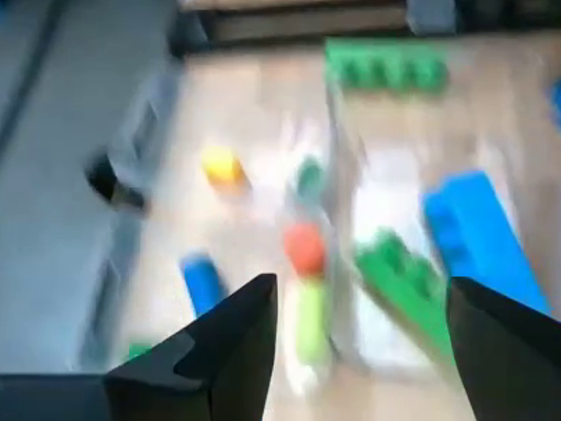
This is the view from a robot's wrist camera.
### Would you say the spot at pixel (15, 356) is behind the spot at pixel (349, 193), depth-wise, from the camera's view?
yes

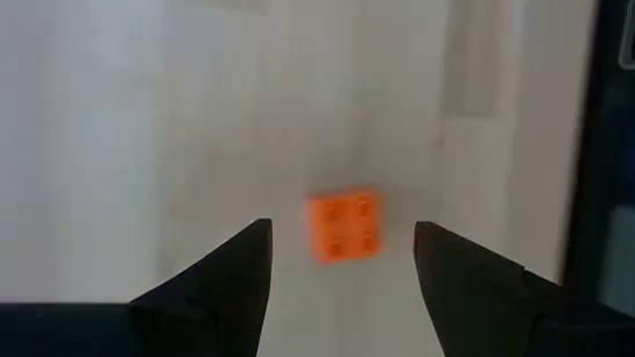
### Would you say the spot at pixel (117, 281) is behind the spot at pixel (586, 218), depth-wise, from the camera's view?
no

